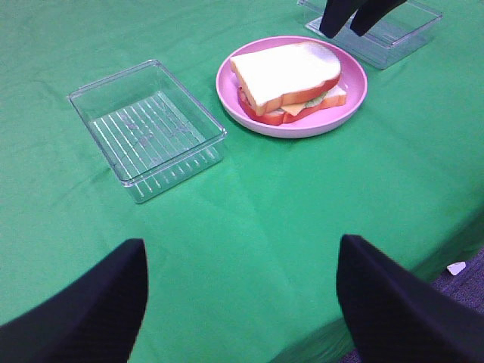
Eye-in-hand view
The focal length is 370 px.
What forward advance puts the fingertips level with the plate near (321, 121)?
386 mm.
Forward distance along the tool axis, fingertips to the sandwich?
391 mm.
How far sideways must you move the gripper to be aligned with the plate?
Right: 115 mm.
In this picture, the sandwich is left of the gripper or right?
Right.
